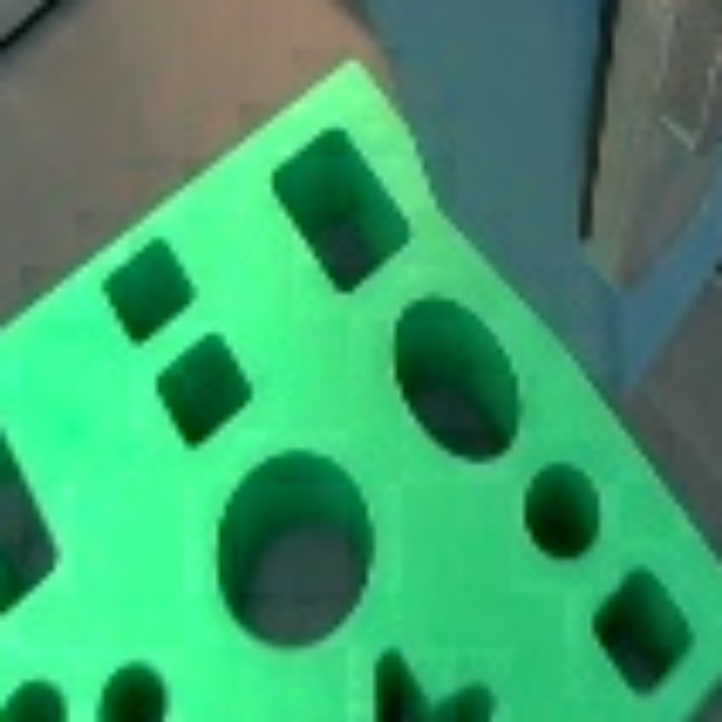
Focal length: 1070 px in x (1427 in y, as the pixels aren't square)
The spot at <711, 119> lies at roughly 12 centimetres from the camera.
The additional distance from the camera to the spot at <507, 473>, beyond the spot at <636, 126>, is 25 centimetres.
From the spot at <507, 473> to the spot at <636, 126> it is 25 centimetres.
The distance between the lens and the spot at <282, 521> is 41 centimetres.
